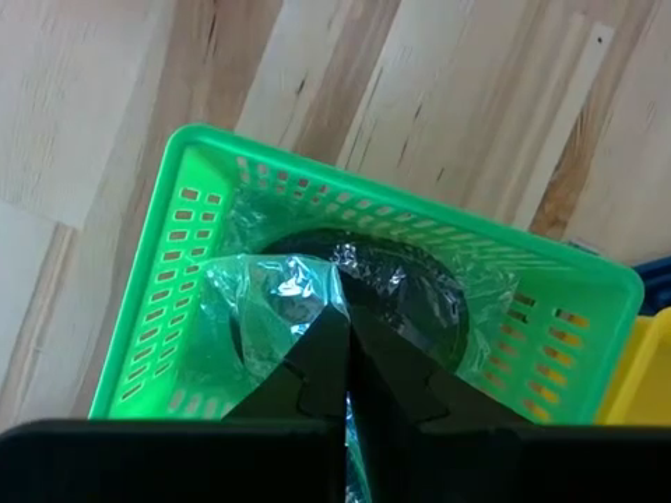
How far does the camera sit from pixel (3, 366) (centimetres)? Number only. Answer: 18.5
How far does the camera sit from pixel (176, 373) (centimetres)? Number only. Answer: 17.6
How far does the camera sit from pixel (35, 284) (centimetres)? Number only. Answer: 18.4
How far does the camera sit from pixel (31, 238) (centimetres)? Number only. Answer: 18.2
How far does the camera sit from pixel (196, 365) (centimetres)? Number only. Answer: 17.9
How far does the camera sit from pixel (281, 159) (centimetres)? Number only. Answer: 13.0
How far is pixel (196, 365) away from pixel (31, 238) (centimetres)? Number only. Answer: 8.9
